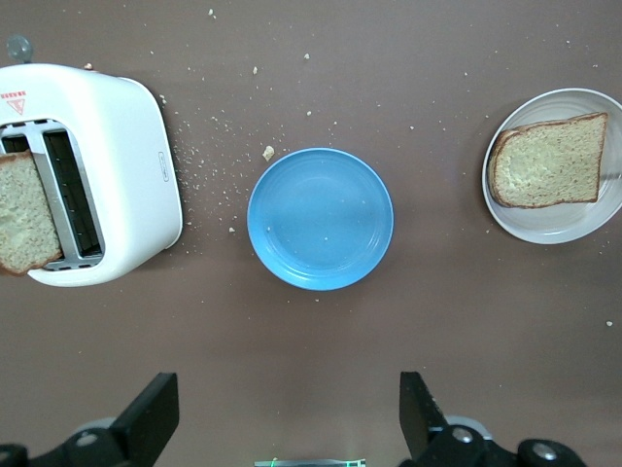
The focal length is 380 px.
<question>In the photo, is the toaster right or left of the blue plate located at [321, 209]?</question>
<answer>left</answer>
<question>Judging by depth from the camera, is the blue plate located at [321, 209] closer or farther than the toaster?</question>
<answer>farther</answer>
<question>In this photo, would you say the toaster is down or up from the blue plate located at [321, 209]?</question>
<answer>up</answer>
